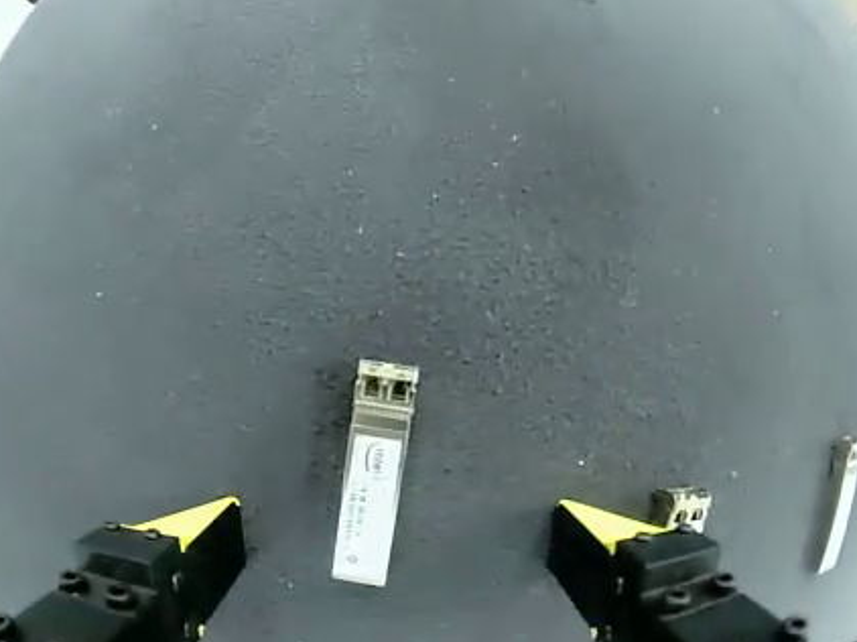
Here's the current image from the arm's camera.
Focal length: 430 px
Work out how far the small silver rectangular optical module is from the camera's viewpoint. In metres, please. Roughly is fine.
Roughly 0.10 m

width check, the small silver rectangular optical module vs 0.03 m: is it wider
Reply YES or NO.
NO

